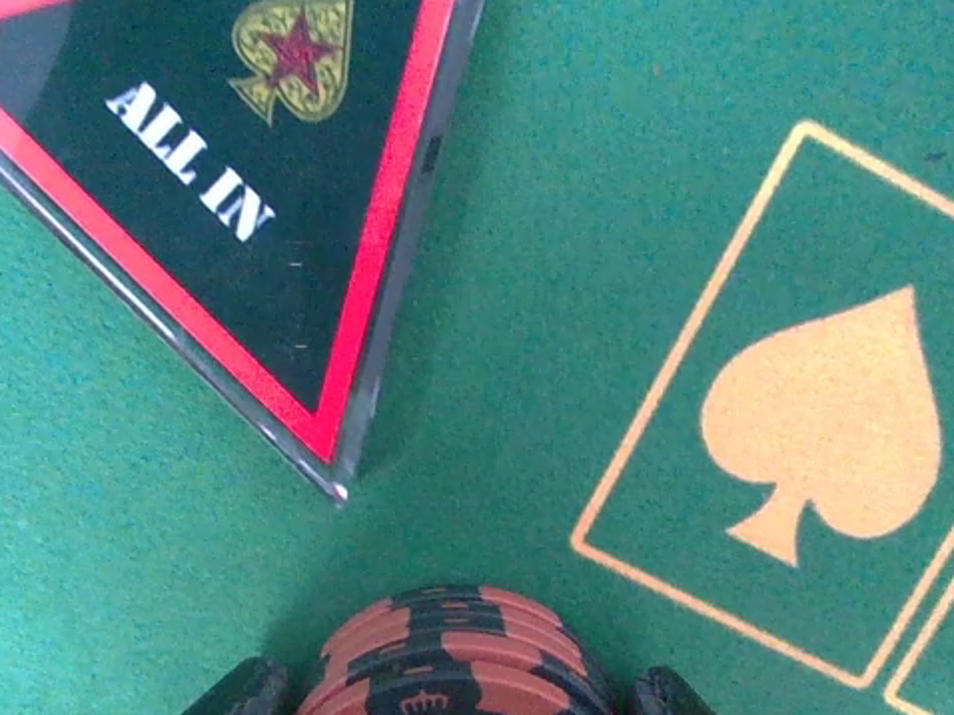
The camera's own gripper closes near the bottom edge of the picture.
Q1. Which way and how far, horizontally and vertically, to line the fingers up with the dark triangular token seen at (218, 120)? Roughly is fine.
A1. left 24 mm, then up 66 mm

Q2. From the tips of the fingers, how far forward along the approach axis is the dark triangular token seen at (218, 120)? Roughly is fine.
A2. 11 mm

